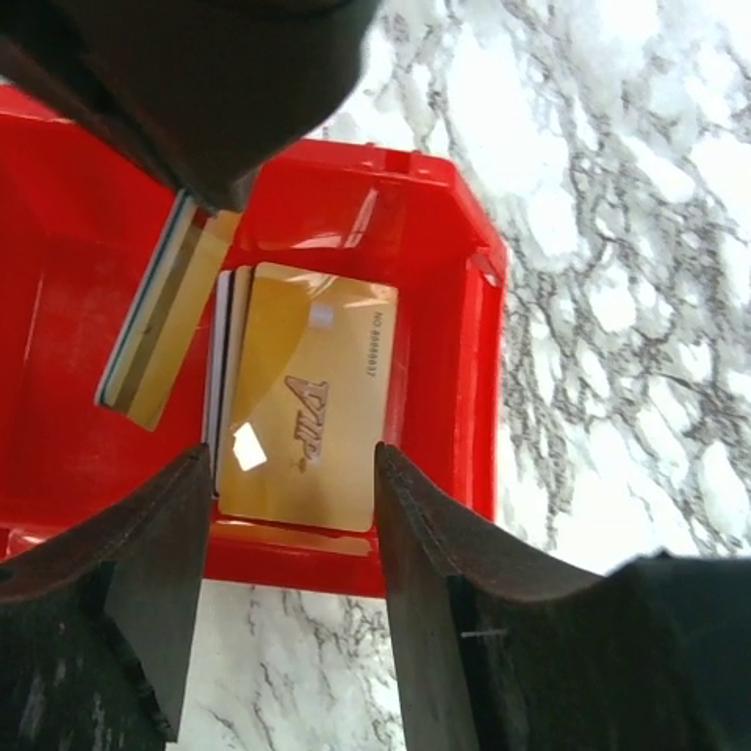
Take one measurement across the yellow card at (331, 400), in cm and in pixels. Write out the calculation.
Real size: about 5.4 cm
Edge pixels: (235, 388), (384, 407)
Size in the image = sqrt((384 - 235)^2 + (407 - 388)^2) = 150 px
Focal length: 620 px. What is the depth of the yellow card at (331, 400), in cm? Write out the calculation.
Depth = focal length * real size / size in the image = 620 * 5.4 / 150 = 22.3 cm
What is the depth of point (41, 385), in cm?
22.0
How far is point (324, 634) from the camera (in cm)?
22.4
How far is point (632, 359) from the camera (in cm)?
26.3
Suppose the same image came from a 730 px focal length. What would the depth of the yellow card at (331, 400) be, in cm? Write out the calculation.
Depth = focal length * real size / size in the image = 730 * 5.4 / 150 = 26.3 cm
